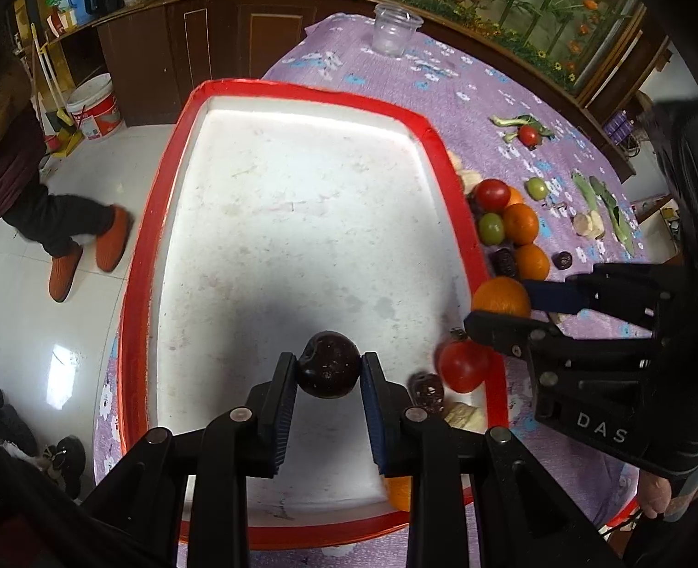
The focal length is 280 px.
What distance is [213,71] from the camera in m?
0.99

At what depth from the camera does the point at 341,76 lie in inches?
11.10

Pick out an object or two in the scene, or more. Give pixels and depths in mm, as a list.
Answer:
- dark purple plum [328,365]: 109 mm
- pale chunk [466,417]: 136 mm
- red tomato [464,367]: 148 mm
- red-rimmed tray [296,207]: 179 mm
- dark date [427,391]: 148 mm
- half-hidden orange [399,493]: 110 mm

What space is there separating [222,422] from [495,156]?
1.202 feet

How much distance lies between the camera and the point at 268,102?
0.20 m

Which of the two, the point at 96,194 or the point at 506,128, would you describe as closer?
the point at 506,128

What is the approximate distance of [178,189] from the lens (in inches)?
6.13

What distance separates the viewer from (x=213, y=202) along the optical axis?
0.16 meters

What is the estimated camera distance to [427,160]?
233 millimetres

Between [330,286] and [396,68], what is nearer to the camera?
[330,286]

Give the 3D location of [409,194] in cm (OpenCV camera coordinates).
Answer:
(4.9, -7.1, 21.6)

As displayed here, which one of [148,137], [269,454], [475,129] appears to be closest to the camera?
[269,454]

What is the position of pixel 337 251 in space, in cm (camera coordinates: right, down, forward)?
(-0.7, -2.1, 17.7)

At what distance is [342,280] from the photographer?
0.17 m

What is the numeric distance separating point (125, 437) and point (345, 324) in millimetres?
132

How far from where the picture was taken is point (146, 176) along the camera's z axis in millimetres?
993

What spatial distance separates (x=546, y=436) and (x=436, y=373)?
13.7cm

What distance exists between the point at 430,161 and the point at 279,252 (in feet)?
0.52
